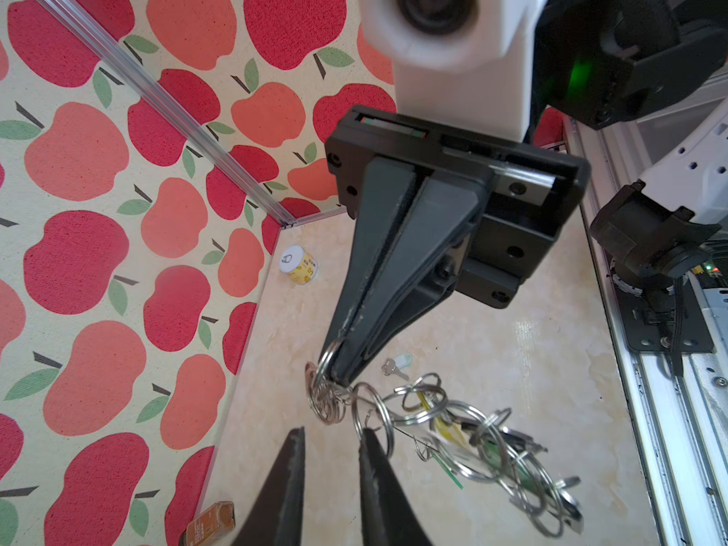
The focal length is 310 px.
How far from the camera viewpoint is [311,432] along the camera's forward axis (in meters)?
0.570

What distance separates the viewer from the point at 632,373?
41.2 centimetres

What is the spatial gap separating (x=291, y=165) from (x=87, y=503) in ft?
2.503

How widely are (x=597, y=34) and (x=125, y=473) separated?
2.676 feet

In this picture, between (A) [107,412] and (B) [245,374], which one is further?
(B) [245,374]

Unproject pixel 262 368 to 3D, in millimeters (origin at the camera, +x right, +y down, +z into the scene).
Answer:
(-243, 211, 702)

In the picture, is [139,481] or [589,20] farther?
[139,481]

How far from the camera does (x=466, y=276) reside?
15.2 cm

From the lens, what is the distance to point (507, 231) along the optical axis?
134 millimetres

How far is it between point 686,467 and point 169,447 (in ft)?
2.610

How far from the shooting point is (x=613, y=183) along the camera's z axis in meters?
0.525

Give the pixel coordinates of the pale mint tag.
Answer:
[400,363]

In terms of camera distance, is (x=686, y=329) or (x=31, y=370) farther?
(x=31, y=370)

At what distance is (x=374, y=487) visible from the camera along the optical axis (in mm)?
70

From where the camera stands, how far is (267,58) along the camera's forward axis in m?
0.564

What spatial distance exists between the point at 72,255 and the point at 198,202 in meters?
0.288

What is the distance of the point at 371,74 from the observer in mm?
570

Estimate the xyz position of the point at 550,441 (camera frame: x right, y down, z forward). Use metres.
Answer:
(0.230, 0.197, 0.416)
